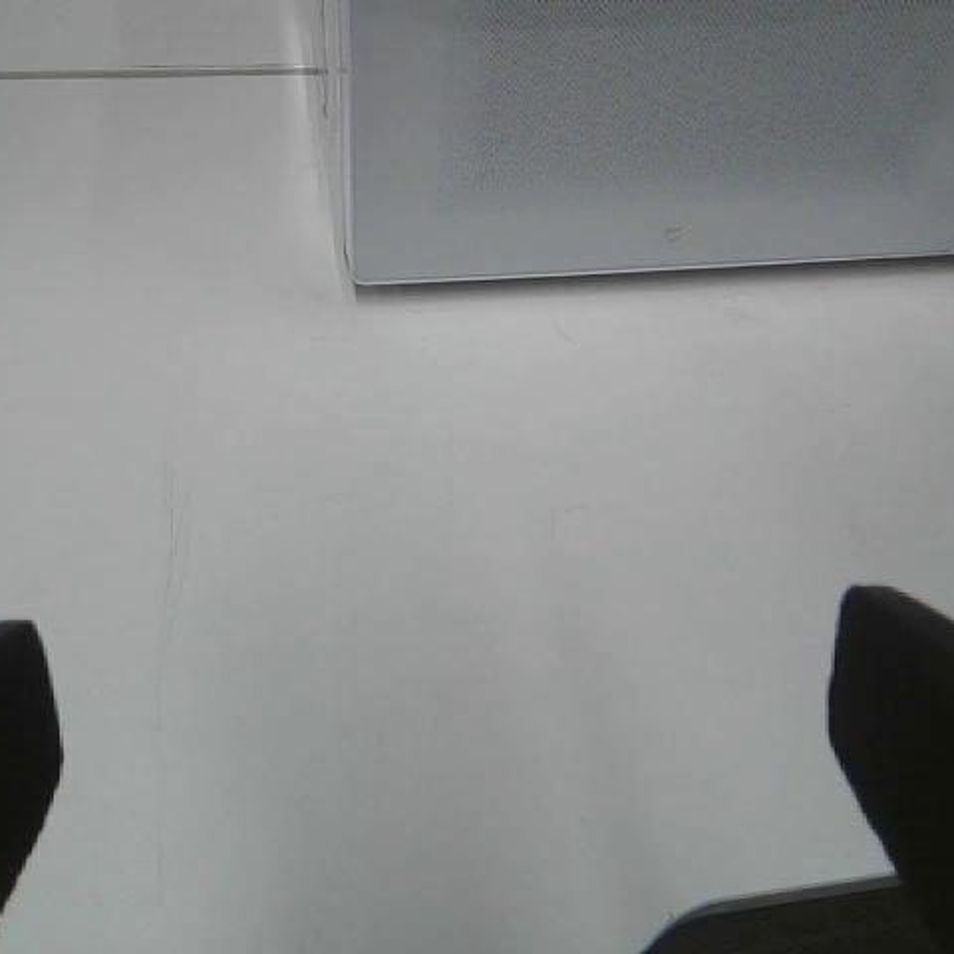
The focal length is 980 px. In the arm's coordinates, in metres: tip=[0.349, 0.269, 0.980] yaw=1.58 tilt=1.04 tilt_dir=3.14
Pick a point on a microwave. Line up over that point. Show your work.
Microwave: pixel (513, 138)
Where the gripper would land: below the picture
Gap right in the picture ≈ 0.039 m
Gap up in the picture ≈ 0.353 m
Picture right, in the arm's axes = (cos(yaw), sin(yaw)) = (cos(1.58), sin(1.58)) = (-0.009, 1.000)
Picture up, in the arm's axes = (-sin(yaw), cos(yaw)) = (-1.000, -0.009)
Move = gap right · picture right + gap up · picture up = 0.039 · (-0.009, 1.000) + 0.353 · (-1.000, -0.009) = (-0.353, 0.036) m
Goal = tip + move = (0.349, 0.269) + (-0.353, 0.036) = (-0.004, 0.305) m
Length of the move = √((-0.353)² + 0.036²) = 0.355 m
Lined up before the move (within 0.02 m)? 0.355 ≥ 0.02, so no
